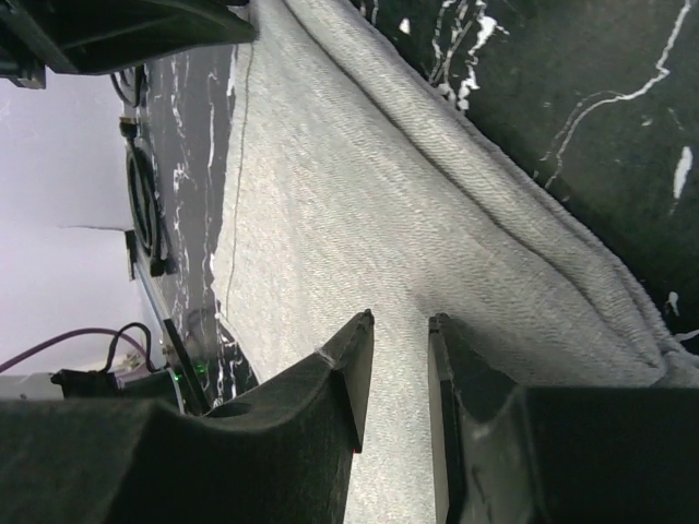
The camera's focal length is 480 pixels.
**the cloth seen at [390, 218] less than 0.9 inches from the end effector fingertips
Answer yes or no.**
No.

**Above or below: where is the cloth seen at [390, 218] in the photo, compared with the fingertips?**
Above.

